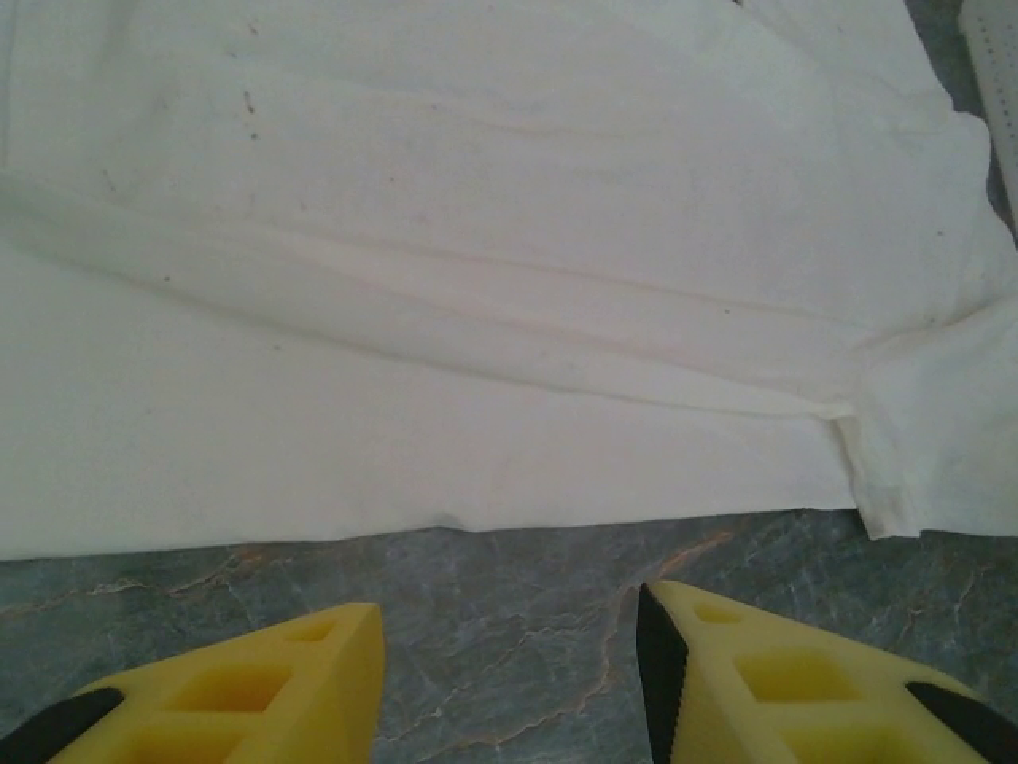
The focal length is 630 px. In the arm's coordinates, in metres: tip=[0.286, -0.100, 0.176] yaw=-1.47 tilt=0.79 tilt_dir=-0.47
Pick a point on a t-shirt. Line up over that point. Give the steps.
T-shirt: at (477, 319)
Where the gripper would land: (310, 551)
Error right in the image ≈ 0.069 m
Error up in the image ≈ 0.100 m
Image right, in the arm's axes = (cos(yaw), sin(yaw)) = (cos(-1.47), sin(-1.47)) = (0.101, -0.995)
Image up, in the arm's axes = (-sin(yaw), cos(yaw)) = (0.995, 0.101)
Move = error right × image right + error up × image up = 0.069 × (0.101, -0.995) + 0.100 × (0.995, 0.101) = (0.106, -0.059) m
Goal = tip + move = (0.286, -0.100) + (0.106, -0.059) = (0.392, -0.159) m
Length of the move = √(0.106² + (-0.059)²) = 0.121 m
Lined up already (within 0.02 m)? 0.121 ≥ 0.02, so no
